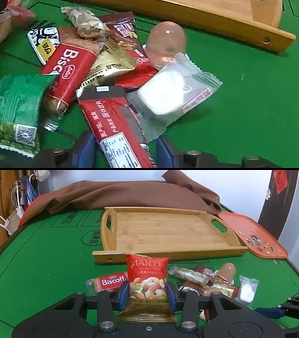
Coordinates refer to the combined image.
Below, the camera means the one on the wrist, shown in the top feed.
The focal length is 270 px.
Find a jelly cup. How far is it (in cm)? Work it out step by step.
Position in the image: (166, 43)
Edges: (146, 55), (183, 29)
Span in the image = sqrt((183 - 146)^2 + (55 - 29)^2) = 45 px
Actual span ≈ 3.8 cm
Distance = focal length * actual span / span in the image = 270 * 3.8 / 45 = 22.8 cm
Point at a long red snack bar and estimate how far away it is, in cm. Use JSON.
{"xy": [128, 151], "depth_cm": 13.2}
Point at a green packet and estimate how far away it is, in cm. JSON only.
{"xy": [14, 112], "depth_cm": 15.7}
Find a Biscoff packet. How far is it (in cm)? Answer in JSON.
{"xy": [68, 76], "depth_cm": 19.2}
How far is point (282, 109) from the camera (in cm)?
20.8
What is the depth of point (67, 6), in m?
0.30
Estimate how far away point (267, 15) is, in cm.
28.0
